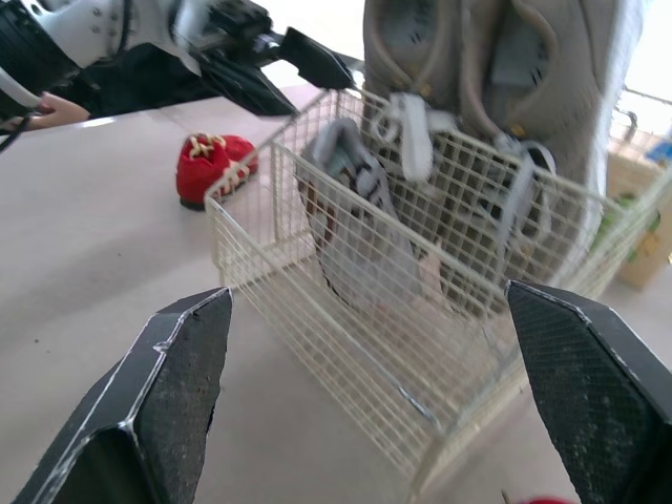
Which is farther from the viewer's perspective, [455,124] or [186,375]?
[455,124]

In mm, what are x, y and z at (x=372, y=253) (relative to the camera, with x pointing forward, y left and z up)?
(323, -29, 1)

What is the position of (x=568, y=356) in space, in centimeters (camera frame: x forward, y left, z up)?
(7.5, -4.3, -1.9)

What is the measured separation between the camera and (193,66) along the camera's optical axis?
1.006ft

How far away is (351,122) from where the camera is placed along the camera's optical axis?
312mm

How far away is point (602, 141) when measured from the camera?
0.24 m

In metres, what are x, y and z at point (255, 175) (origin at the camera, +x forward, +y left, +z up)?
(0.578, 0.110, 0.110)

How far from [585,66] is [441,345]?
9.54 inches

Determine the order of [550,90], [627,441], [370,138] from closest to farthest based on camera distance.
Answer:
[627,441] < [550,90] < [370,138]

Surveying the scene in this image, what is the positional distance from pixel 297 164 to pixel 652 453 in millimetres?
280

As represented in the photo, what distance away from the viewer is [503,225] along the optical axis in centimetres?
27.0

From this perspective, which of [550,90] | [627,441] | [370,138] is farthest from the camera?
[370,138]

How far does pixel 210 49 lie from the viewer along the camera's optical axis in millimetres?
296

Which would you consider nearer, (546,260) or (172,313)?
(172,313)

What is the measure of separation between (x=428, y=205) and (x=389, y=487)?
20.2 centimetres

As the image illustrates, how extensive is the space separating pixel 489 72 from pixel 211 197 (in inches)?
8.55

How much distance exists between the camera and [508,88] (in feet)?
0.84

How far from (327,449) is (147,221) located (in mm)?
334

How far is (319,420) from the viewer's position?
1.007ft

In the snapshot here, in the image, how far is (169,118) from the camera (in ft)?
2.33

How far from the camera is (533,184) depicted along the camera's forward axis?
254mm

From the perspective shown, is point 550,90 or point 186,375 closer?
point 186,375

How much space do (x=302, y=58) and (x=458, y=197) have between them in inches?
6.21
